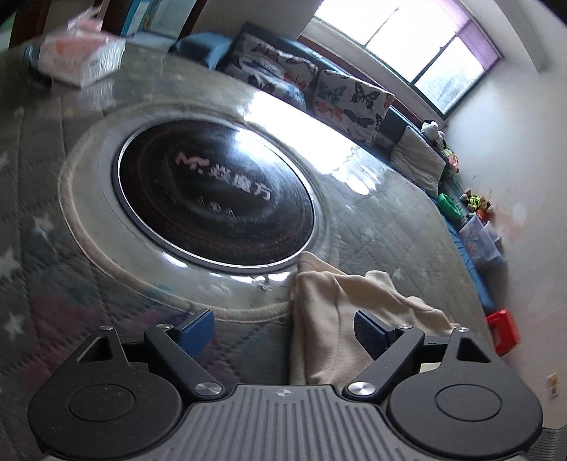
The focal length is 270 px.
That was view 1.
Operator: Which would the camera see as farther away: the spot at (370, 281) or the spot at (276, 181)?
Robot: the spot at (276, 181)
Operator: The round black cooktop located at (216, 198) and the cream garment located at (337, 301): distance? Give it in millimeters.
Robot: 148 millimetres
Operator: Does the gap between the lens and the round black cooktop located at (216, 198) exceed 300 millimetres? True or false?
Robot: false
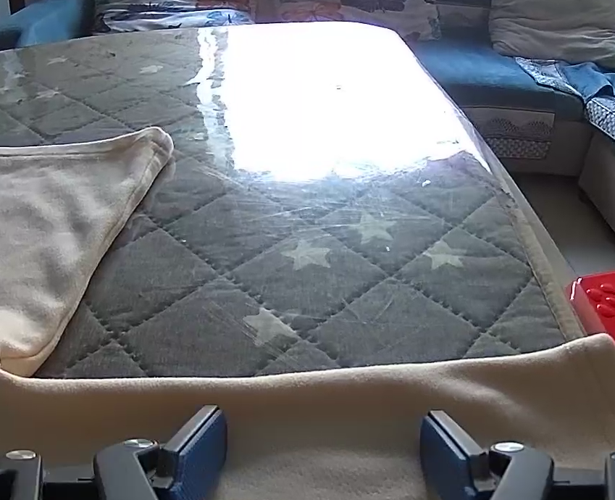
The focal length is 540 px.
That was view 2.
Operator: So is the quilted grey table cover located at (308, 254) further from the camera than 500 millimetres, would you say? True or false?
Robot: false
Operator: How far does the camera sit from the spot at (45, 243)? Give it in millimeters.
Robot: 240 millimetres
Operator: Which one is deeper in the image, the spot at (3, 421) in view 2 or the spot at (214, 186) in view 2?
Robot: the spot at (214, 186) in view 2
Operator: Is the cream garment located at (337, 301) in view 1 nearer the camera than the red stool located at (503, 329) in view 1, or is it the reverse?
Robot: the cream garment
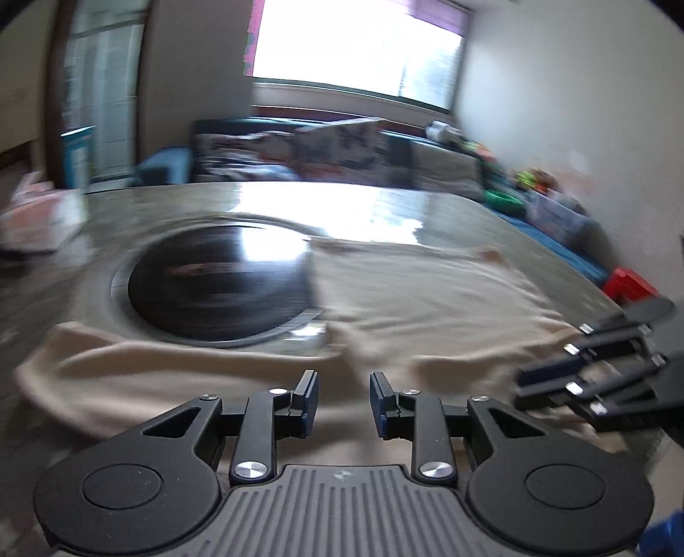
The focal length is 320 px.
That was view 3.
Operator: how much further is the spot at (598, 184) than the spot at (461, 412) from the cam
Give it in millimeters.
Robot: 1448 millimetres
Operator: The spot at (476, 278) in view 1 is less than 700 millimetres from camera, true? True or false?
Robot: false
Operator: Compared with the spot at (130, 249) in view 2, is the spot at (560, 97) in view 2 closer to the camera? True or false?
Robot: false
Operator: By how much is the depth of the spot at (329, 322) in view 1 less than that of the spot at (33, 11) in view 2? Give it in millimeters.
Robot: 1301 millimetres
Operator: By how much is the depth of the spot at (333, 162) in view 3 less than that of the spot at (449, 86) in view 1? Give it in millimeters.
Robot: 347 millimetres
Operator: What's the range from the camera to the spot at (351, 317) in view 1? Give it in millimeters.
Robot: 213 millimetres
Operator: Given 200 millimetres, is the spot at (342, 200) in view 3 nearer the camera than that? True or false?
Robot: false
